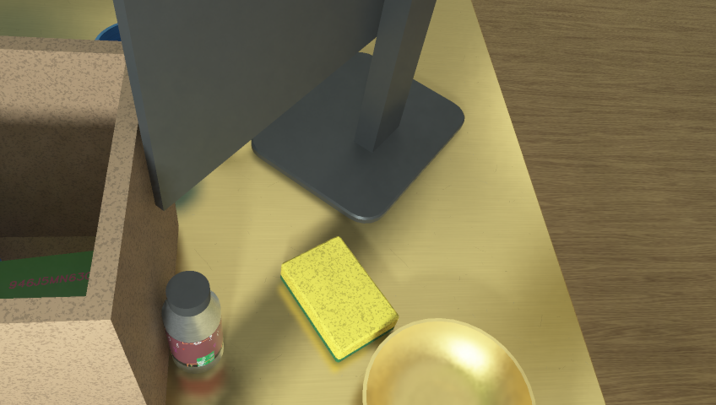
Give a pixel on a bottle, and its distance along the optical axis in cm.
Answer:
(192,322), 42.4 cm

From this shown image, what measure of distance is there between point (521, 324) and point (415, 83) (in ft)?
1.055

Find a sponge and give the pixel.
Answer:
(339, 298)

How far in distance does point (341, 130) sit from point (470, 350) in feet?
0.922

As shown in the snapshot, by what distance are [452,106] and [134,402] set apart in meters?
0.487

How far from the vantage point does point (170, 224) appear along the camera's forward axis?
0.510 metres

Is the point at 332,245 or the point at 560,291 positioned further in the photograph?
the point at 560,291

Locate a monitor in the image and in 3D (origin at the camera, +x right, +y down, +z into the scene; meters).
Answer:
(264, 68), at (-0.064, -0.092, 0.408)

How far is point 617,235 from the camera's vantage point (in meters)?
1.663

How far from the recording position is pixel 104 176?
0.481m

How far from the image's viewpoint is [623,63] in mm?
2147

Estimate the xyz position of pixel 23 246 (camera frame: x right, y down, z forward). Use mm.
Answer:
(-299, 40, 530)

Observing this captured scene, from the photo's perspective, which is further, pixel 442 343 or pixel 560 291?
pixel 560 291

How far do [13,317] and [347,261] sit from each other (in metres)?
0.311

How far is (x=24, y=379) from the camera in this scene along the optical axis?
32.6 cm

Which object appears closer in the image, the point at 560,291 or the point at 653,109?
the point at 560,291

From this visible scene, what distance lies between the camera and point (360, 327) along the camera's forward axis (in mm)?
509

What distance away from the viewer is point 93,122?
1.415 feet

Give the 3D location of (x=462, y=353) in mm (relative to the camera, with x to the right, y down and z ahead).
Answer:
(91, 133, 518)

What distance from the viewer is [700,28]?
93.12 inches
